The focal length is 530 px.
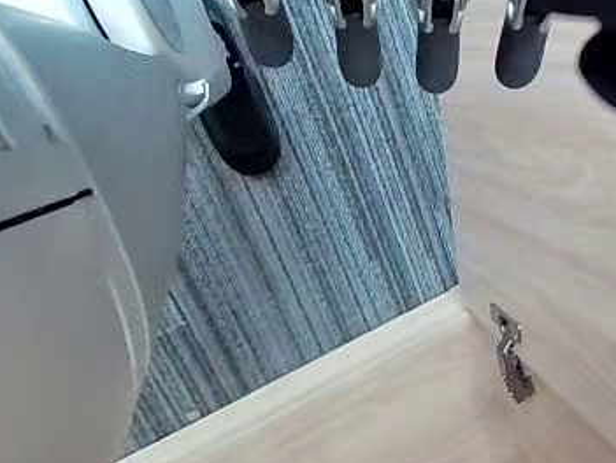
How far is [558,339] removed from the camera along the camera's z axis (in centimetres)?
42.3

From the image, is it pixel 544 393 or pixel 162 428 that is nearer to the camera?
pixel 544 393

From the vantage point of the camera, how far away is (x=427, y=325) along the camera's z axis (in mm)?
630

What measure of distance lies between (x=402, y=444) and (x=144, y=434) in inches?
11.31

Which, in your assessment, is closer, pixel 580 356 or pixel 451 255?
pixel 580 356

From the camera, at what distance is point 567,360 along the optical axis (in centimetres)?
41.9

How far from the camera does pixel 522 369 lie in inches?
20.65

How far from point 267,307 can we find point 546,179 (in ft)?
1.211

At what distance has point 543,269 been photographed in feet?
1.375

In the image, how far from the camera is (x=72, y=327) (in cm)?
11.4

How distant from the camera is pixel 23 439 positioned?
0.100 meters

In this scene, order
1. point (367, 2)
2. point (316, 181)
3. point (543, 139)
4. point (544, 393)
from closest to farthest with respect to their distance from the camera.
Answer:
point (367, 2) → point (543, 139) → point (544, 393) → point (316, 181)

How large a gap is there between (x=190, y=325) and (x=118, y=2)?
43.2cm

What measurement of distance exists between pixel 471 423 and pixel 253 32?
1.999 feet

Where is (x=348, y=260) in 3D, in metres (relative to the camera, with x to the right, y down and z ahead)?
(0.049, 0.034, 0.643)

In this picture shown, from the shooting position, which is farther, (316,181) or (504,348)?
(316,181)

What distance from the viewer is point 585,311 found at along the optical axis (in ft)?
1.233

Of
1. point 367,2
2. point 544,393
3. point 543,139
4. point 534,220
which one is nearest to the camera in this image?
point 367,2

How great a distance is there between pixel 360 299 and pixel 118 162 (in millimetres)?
527

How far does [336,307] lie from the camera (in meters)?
0.656

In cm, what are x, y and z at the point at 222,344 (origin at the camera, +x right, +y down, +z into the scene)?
(-9.2, 12.5, 64.5)

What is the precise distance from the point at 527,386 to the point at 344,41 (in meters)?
0.489

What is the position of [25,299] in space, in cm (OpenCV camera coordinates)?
(-4.7, 1.1, 10.5)
